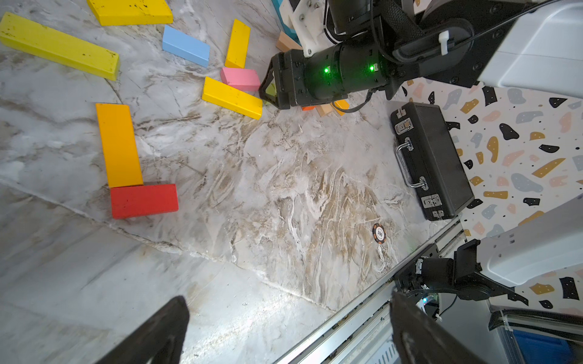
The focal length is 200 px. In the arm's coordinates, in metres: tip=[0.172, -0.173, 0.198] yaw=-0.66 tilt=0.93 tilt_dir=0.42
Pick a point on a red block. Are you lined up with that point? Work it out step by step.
Red block: at (143, 200)
Going straight down, the gripper lands at: (204, 279)
Offset right in the image ≈ -0.074 m
Offset up in the image ≈ 0.078 m
Image right, in the arm's axes = (cos(yaw), sin(yaw)) = (cos(-0.66), sin(-0.66)) = (0.790, -0.613)
Image up, in the arm's axes = (-sin(yaw), cos(yaw)) = (0.613, 0.790)
Move = offset right × image right + offset up × image up = -0.074 × (0.790, -0.613) + 0.078 × (0.613, 0.790) = (-0.011, 0.107) m
Goal = tip + move = (0.172, -0.173) + (-0.011, 0.107) = (0.161, -0.066) m
Length of the move = √((-0.011)² + 0.107²) = 0.108 m
Lined up (within 0.02 m)? 0.108 ≥ 0.02, so no
